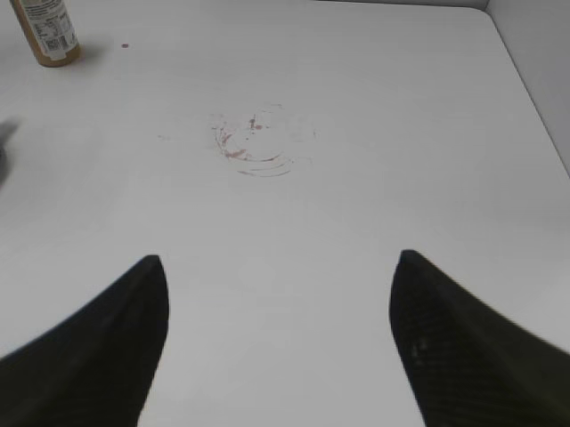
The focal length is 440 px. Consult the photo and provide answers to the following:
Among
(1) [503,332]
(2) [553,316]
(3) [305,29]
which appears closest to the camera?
(1) [503,332]

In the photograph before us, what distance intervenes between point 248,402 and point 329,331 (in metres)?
0.07

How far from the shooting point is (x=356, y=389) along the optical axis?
298 mm

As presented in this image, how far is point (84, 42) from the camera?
544 mm

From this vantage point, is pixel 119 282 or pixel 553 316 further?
pixel 553 316

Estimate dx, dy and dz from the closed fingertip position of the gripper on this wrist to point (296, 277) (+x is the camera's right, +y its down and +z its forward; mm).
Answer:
(9, 38, 227)

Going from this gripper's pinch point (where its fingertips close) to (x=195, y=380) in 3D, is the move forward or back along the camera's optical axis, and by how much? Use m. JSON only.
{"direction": "forward", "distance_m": 0.177}

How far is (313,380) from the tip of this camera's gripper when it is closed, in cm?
20.6

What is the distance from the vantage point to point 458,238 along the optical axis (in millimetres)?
376

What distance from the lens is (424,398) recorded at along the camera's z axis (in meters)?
0.10

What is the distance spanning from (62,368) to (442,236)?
35.2cm

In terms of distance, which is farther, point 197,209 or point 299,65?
point 299,65

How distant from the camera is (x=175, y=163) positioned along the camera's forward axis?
41.9cm

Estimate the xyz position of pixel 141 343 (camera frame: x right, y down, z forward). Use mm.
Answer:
(-33, 33, 99)

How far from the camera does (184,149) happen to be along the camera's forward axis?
1.416ft

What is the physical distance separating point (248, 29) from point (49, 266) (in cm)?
38.1

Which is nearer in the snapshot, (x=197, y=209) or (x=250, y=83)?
(x=197, y=209)

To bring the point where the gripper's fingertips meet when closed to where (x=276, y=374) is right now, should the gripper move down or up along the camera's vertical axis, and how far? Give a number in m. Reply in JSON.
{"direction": "down", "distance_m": 0.096}

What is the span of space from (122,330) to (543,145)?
477 millimetres

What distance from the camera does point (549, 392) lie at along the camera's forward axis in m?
0.06

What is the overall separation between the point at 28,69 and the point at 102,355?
53.0 centimetres

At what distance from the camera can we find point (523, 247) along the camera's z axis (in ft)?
1.22

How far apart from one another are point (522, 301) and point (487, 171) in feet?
0.45

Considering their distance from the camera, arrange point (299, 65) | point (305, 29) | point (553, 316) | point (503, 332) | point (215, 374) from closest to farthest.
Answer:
point (503, 332) < point (215, 374) < point (553, 316) < point (299, 65) < point (305, 29)

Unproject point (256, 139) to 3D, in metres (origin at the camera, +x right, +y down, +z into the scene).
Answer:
(-0.031, -0.060, 0.444)

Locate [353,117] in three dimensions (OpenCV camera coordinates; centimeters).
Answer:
(7.1, -8.6, 47.0)

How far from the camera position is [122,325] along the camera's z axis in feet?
0.29
